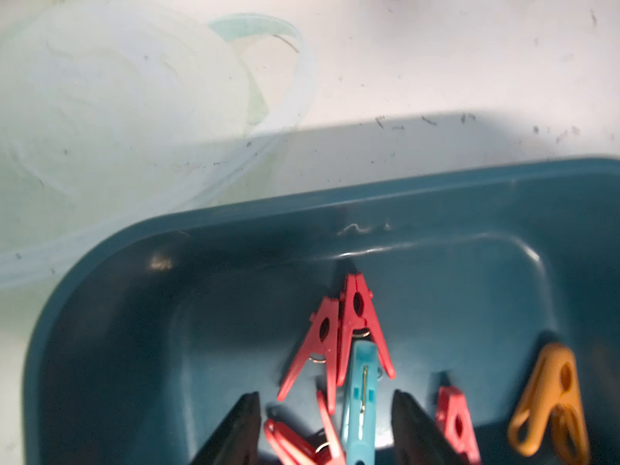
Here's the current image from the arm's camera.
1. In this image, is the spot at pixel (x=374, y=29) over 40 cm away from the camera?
no
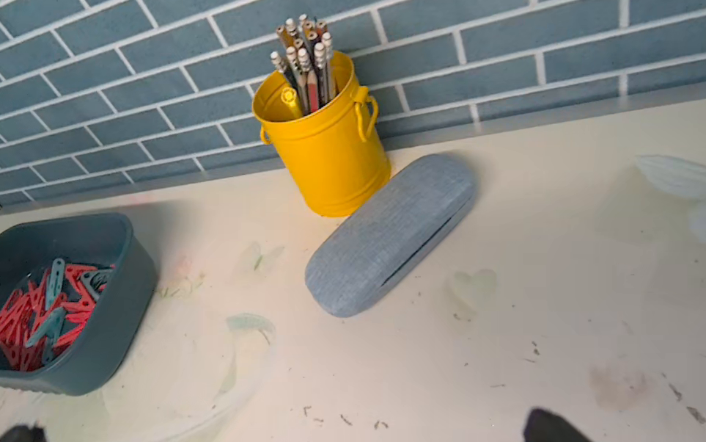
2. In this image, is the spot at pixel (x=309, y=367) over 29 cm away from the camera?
yes
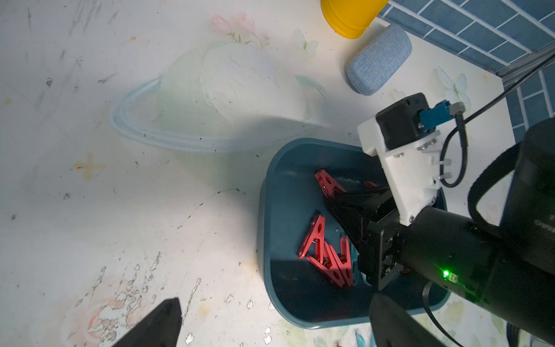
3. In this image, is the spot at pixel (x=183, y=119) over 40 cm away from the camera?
no
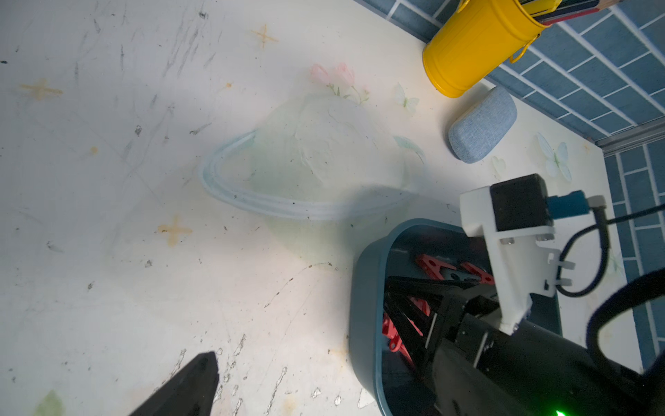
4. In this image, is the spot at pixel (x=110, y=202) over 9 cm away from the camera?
yes
